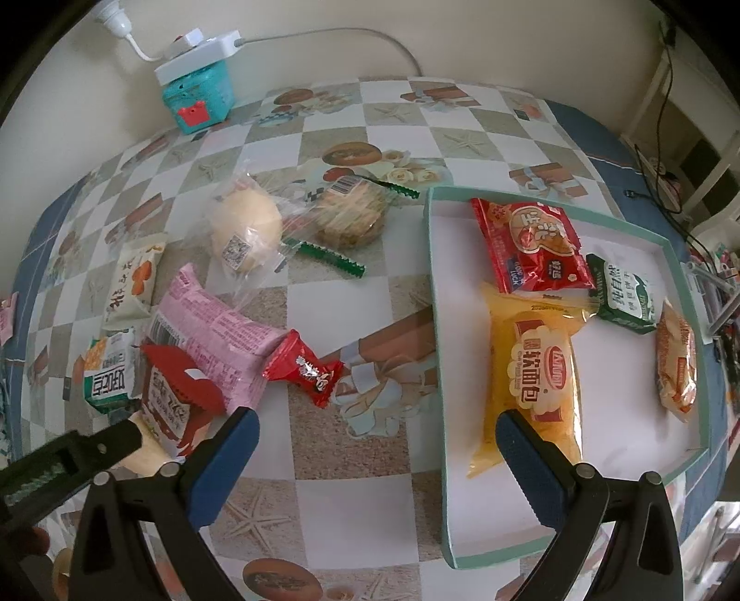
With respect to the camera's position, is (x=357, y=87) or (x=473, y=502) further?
(x=357, y=87)

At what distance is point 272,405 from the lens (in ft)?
0.510

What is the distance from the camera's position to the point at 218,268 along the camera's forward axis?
0.186 m

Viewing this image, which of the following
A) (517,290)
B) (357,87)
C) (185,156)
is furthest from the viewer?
(357,87)

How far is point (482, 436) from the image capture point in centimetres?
14.8

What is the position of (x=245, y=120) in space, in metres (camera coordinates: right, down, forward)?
(-0.160, -0.254, 0.257)

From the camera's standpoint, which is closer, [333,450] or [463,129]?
[333,450]

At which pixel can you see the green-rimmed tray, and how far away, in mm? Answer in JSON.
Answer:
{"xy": [437, 370], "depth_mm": 156}

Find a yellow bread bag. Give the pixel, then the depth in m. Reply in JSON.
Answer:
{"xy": [537, 370], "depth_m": 0.117}

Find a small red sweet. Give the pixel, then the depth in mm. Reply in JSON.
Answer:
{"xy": [303, 368], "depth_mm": 142}

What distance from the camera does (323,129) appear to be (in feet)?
0.787

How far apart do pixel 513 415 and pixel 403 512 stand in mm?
92

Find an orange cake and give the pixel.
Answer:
(678, 361)

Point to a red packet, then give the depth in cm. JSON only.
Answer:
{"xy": [532, 245], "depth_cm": 15.4}

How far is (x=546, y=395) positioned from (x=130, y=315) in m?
0.276

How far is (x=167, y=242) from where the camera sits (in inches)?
7.71

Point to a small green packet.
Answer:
[625, 291]

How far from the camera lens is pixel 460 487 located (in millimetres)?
139

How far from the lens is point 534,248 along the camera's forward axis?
154mm

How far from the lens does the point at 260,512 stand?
134 millimetres

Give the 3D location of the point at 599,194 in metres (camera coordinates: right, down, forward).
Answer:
(0.255, -0.150, 0.222)

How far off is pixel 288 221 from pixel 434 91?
289mm

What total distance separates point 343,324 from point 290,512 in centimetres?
12.0
